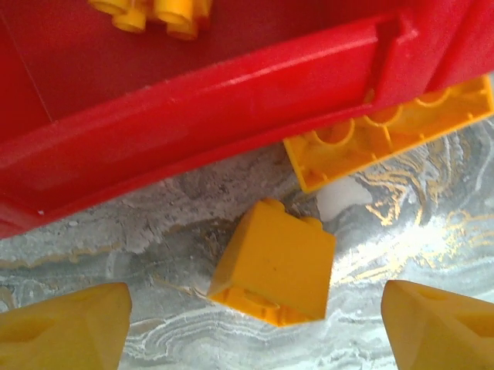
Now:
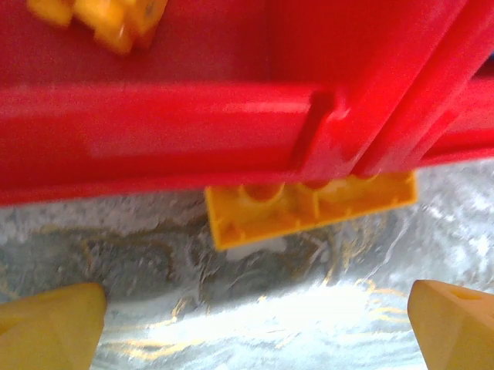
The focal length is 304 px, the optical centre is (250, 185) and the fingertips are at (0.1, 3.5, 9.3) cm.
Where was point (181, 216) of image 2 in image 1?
[273, 193]
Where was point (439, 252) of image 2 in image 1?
out of view
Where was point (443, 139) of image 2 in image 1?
out of view
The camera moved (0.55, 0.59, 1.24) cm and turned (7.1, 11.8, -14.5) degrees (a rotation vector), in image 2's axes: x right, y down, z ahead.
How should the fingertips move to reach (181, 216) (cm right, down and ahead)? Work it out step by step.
Same point in image 1: (273, 193)
Lens distortion: small
With the camera's turn undone = (273, 193) rotated by (-7.1, -11.8, 14.5) degrees = (203, 229)
Parallax in x = 203 - 181 = 22 px
Pixels from centre = 203 - 250 = -47 px
Depth = (focal length · move right - pixels from centre · move ahead) / parallax = (304 · 0.55 - (-47) · 1.24) / 22 = (167.2 - (-58.28)) / 22 = 225.48 / 22 = 10.2 cm
Right of the camera = (x - centre x) · depth / focal length = (181 - 250) · 10.2 / 304 = -2.3 cm
Down from the camera = (y - centre y) · depth / focal length = (216 - 185) · 10.2 / 304 = 1.0 cm
Offset = (right, down, depth) - fingertips = (-2.3, 1.0, 10.2) - (0.1, 3.5, 9.3) = (-2.4, -2.5, 0.9) cm
If I closed now, would that point be between the fingertips? no
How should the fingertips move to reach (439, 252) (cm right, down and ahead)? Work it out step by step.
Same point in image 1: out of view, so can't triangulate
Depth by eye ≈ 12.7 cm
Right of the camera = (x - centre x) · depth / focal length = (439 - 250) · 12.7 / 304 = 7.9 cm
Down from the camera = (y - centre y) · depth / focal length = (252 - 185) · 12.7 / 304 = 2.8 cm
Offset = (right, down, depth) - fingertips = (7.9, 2.8, 12.7) - (0.1, 3.5, 9.3) = (7.8, -0.7, 3.4) cm
If I closed now, would that point be between the fingertips? no
